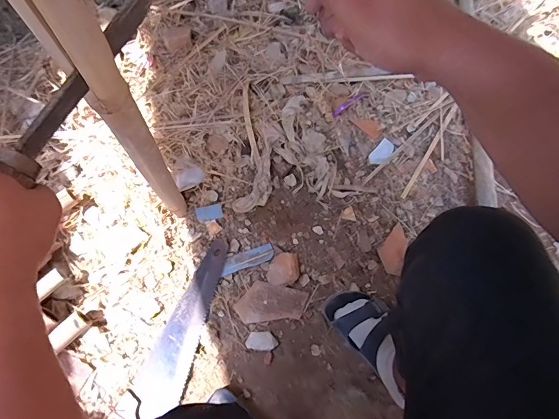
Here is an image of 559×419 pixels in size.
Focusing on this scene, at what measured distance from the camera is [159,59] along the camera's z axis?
110.8 cm

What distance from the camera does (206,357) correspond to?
0.794m

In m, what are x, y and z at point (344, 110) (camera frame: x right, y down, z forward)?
(0.175, -0.268, 1.016)

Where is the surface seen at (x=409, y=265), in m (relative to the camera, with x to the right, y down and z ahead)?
(0.163, 0.070, 0.470)

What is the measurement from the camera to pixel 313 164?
38.69 inches

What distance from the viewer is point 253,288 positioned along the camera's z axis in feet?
2.801

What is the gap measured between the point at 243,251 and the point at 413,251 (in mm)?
482

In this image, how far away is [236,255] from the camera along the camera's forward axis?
2.871 feet

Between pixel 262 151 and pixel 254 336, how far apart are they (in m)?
0.449

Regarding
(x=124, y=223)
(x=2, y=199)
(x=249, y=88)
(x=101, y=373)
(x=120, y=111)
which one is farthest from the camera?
(x=249, y=88)

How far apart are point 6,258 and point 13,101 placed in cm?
107.5

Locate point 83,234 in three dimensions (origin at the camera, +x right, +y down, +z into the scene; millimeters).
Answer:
(-463, 60, 890)

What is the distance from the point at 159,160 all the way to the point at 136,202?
0.397 metres

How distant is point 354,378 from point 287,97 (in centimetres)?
69.9

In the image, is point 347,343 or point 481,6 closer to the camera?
point 347,343

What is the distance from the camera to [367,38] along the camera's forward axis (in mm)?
259

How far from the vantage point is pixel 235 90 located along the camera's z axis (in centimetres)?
100.4

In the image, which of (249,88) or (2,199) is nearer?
(2,199)

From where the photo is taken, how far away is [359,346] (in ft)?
2.480

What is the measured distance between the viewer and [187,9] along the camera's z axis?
1.185 metres

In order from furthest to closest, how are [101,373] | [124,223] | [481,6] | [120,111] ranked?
1. [481,6]
2. [124,223]
3. [101,373]
4. [120,111]

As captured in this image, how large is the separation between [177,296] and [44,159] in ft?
1.696

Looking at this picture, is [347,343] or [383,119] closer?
[347,343]
